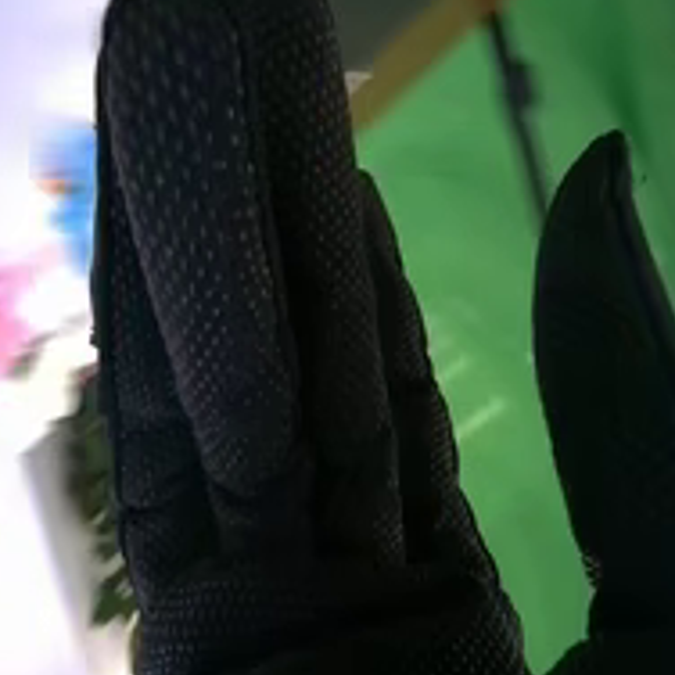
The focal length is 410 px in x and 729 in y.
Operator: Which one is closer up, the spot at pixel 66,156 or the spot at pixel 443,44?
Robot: spot at pixel 66,156
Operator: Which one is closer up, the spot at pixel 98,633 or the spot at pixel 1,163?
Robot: spot at pixel 1,163
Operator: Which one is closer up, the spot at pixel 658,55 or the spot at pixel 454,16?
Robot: spot at pixel 454,16
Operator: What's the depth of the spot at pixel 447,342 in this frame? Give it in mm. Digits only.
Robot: 1288
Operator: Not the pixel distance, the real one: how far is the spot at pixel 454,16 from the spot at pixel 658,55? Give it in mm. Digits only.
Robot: 1047
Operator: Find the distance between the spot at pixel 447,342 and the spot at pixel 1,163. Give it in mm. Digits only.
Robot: 1219
